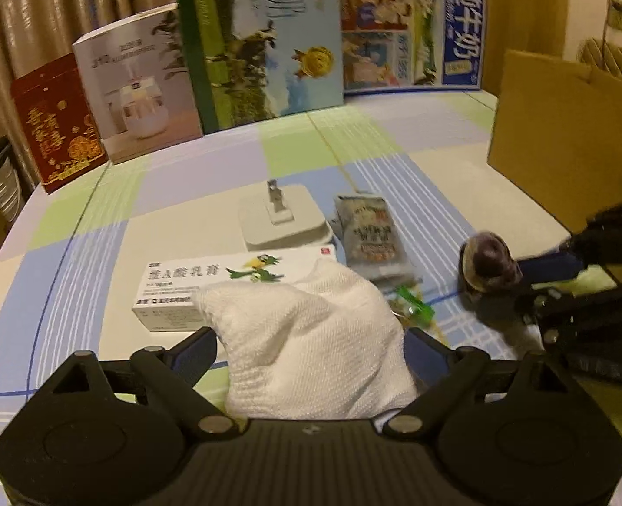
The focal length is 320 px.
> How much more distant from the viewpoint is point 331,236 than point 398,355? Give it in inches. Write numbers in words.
Three inches.
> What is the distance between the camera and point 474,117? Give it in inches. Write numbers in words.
Sixteen inches.
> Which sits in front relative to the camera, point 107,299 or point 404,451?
Point 404,451.
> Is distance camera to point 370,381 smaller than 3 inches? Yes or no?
No.
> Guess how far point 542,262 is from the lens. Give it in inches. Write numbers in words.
Six inches.
